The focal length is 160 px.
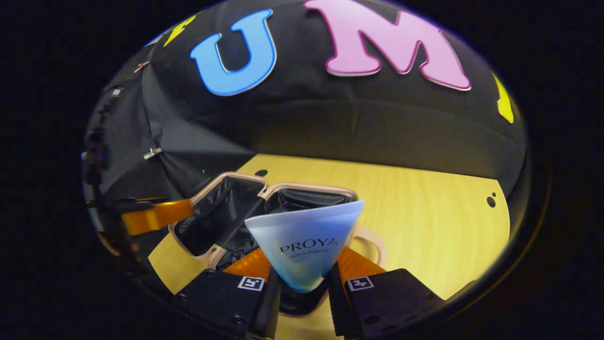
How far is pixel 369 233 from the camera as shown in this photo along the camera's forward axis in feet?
0.800

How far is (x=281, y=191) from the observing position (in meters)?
0.399

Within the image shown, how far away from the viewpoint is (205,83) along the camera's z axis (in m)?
0.311

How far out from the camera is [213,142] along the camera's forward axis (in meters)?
0.505

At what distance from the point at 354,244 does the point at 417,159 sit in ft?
1.153

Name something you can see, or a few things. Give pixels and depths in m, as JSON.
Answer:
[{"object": "skin care tube", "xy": [304, 247], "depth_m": 0.071}]

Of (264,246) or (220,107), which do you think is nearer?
(264,246)

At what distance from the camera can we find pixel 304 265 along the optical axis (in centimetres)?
7.4

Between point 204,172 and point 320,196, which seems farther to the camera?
point 204,172

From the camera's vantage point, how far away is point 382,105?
288 millimetres

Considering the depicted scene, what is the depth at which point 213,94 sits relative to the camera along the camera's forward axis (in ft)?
1.161

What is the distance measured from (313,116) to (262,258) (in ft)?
1.276

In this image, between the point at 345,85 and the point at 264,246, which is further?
the point at 345,85

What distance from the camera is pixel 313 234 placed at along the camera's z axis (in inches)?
2.74

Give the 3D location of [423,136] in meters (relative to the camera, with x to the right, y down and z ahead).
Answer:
(0.330, -0.118, 0.299)

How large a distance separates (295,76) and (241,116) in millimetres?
240

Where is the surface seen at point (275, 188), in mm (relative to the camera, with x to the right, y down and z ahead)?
(-71, 44, 397)

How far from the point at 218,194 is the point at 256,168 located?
225 mm
